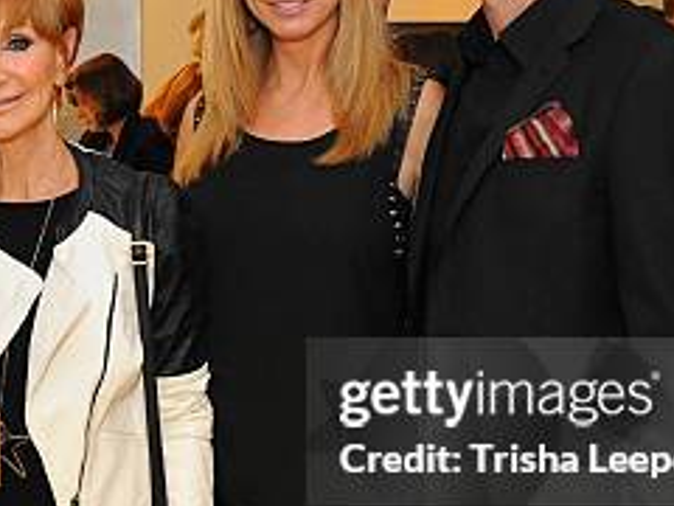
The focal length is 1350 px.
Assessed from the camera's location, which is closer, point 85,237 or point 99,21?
point 85,237

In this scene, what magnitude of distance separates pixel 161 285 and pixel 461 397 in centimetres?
45

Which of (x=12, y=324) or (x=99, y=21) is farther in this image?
(x=99, y=21)

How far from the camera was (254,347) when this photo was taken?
81.1 inches

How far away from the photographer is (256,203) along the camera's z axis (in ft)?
6.84

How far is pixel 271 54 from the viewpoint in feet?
7.46

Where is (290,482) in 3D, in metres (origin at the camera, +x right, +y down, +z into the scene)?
(-0.07, 0.35, 2.06)

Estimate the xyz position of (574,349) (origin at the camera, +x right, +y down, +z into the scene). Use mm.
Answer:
(287, 119, 1720)

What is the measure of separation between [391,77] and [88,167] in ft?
1.75

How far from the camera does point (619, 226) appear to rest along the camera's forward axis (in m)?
1.62

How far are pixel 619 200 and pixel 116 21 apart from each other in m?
3.84

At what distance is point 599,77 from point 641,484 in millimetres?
483

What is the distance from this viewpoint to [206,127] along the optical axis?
2.21 metres

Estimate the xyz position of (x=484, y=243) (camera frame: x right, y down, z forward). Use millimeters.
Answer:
(180, -12, 1725)

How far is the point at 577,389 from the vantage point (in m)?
1.73

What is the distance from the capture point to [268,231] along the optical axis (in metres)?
2.07

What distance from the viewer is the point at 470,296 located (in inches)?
68.7

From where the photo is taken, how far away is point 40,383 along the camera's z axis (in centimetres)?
180

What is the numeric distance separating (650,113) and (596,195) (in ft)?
0.37

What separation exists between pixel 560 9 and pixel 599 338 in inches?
16.2

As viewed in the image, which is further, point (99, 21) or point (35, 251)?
point (99, 21)
